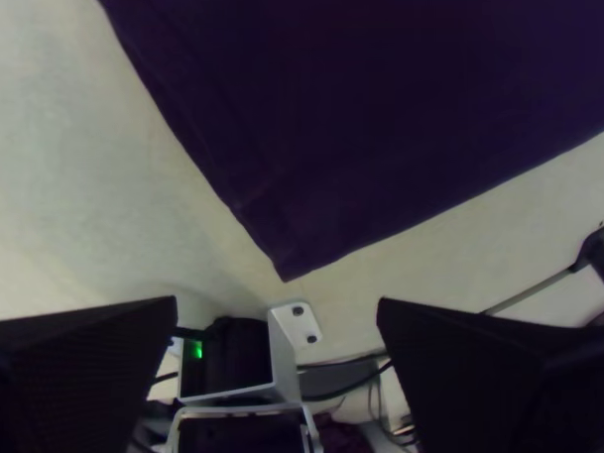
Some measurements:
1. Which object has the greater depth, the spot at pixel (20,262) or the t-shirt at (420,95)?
spot at pixel (20,262)
